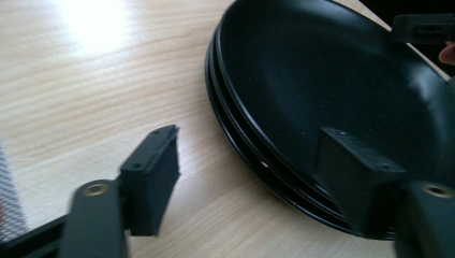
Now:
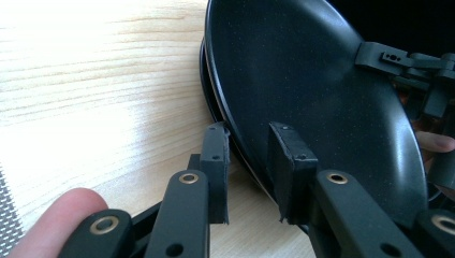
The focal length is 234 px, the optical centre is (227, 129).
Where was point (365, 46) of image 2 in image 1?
[397, 22]
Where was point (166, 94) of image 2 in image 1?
[178, 112]
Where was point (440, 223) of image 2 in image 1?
on the gripper
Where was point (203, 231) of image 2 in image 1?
on the gripper
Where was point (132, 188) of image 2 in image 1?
hidden
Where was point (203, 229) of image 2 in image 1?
on the gripper
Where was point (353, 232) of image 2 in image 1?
on the gripper
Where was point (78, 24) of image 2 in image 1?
[89, 59]
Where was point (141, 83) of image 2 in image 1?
[151, 105]
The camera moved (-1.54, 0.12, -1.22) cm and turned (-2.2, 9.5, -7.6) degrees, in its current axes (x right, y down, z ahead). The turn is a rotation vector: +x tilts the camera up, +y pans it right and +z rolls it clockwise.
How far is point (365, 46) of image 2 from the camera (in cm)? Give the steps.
Match in image 1: (397, 22)
Lens distortion: small
Corrected for the turn = (397, 22) rotated by (2.2, -9.5, 7.6) degrees = (357, 42)
Shift in x = 357 − 365 = -8 px, too small to triangulate
Depth ≈ 21.8 cm
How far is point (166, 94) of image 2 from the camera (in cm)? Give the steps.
Match in image 1: (178, 112)
Lens distortion: small
Corrected for the turn = (178, 112) rotated by (2.2, -9.5, 7.6) degrees = (139, 93)
Shift in x = 139 − 166 = -27 px
Pixels from centre = 139 − 227 = -88 px
Depth = (focal length × move right − pixels from centre × move ahead) / shift = (234 × (-1.54) − (-88) × (-1.22)) / (-27) = (-360.36 − 107.36) / (-27) = -467.72 / (-27) = 17.3 cm
